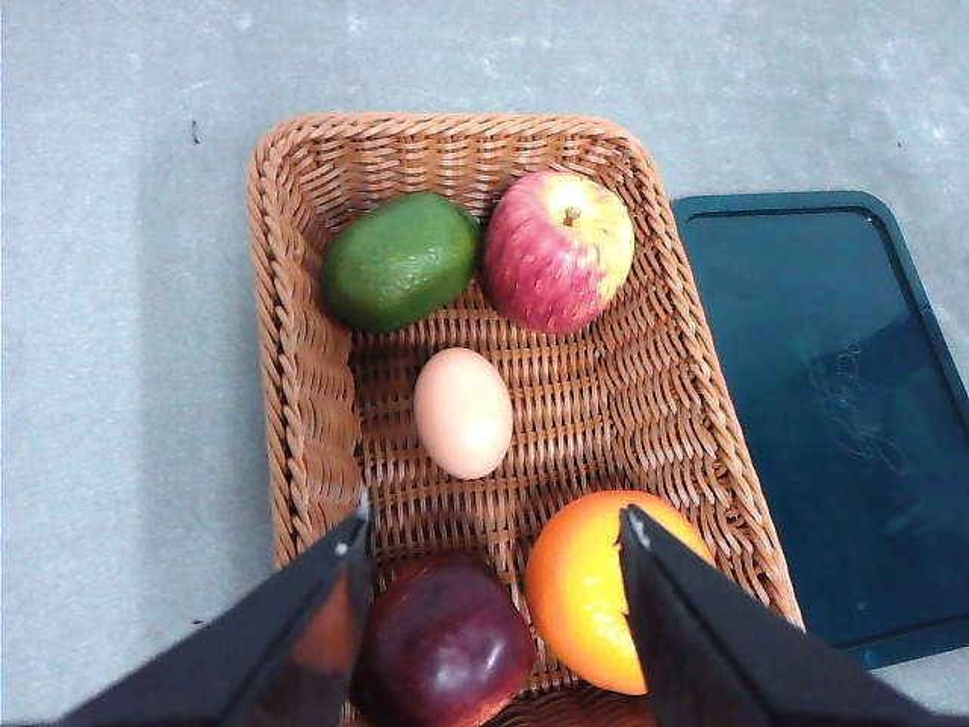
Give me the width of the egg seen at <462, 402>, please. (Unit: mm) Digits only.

42

